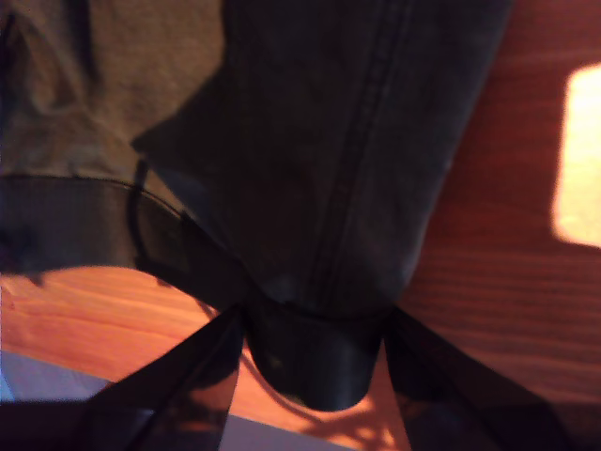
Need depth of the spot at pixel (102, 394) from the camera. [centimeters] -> 8.2
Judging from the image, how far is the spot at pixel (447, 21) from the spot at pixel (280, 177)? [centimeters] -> 5.6
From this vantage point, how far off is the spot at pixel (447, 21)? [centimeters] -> 9.2
